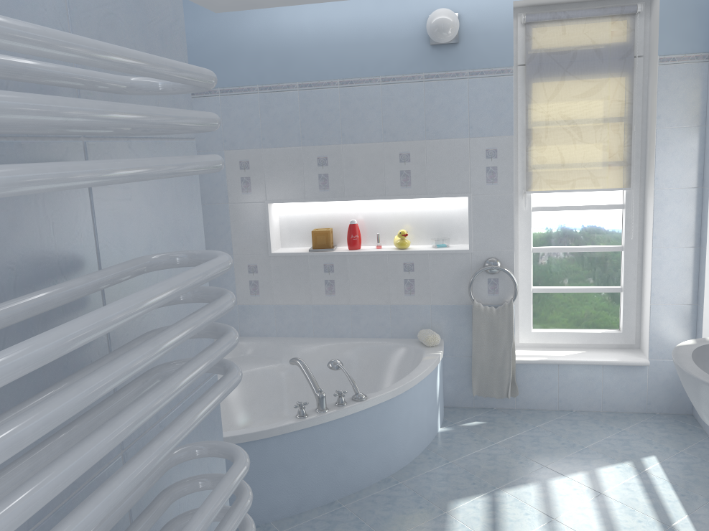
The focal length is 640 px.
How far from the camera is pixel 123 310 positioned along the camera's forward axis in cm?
45

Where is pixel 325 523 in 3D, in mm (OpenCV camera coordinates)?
(-128, 1152, 2849)

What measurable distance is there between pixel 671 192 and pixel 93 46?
3.68m

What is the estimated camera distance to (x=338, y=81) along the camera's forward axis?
12.4ft

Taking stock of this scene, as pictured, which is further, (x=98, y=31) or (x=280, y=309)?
(x=280, y=309)

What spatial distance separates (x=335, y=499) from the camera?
3.03m

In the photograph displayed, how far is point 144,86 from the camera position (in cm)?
64

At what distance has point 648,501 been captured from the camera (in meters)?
2.88

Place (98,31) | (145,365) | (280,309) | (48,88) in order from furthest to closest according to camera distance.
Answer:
(280,309)
(98,31)
(48,88)
(145,365)

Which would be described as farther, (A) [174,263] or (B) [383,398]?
(B) [383,398]

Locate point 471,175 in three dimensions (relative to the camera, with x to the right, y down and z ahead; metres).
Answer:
(0.69, -0.53, 3.73)

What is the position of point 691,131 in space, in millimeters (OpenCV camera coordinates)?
(1835, -730, 3456)

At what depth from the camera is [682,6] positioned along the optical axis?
3.35 meters

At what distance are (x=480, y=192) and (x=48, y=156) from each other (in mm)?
3340

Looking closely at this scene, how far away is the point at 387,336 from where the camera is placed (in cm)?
402

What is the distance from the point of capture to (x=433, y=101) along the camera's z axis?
3.70 metres

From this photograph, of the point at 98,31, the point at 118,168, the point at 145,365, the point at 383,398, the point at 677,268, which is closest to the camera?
the point at 118,168

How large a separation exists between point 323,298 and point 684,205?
2.17 metres

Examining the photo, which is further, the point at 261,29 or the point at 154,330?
the point at 261,29

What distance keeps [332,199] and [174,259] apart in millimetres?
3271

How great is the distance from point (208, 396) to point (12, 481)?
0.17 meters

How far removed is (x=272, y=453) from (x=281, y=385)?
41.6 inches

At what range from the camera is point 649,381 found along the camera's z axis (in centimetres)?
375
